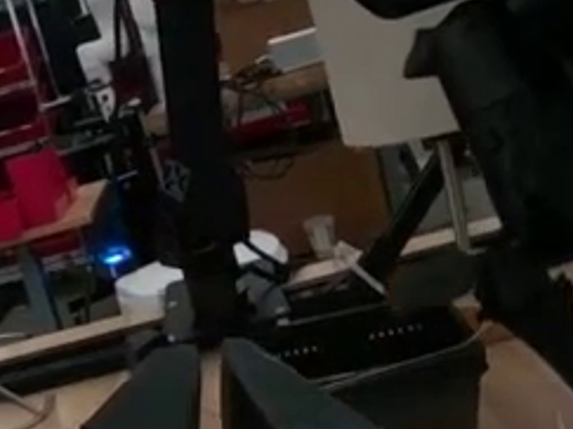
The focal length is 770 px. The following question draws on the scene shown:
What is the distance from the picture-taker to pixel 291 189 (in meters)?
2.646

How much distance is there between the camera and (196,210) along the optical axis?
0.703m

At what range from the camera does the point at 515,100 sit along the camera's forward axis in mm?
385

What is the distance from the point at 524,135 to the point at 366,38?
263 millimetres

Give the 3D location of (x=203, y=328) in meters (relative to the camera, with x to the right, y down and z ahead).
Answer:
(-0.081, 0.111, 0.731)

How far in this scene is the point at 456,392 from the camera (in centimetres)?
49.2

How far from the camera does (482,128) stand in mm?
391

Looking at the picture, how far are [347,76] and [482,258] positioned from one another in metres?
0.289

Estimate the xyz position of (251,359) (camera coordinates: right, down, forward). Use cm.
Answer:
(-0.5, 1.8, 9.6)

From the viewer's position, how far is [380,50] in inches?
24.17

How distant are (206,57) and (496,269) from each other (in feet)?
1.176

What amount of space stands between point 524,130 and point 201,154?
356mm

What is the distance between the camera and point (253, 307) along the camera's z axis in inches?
29.39

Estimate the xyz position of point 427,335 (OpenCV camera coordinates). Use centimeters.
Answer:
(9.5, 8.5, 55.3)

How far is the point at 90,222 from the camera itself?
2.337 m

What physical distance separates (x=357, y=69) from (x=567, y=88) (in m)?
0.267

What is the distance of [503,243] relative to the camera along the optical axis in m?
0.384
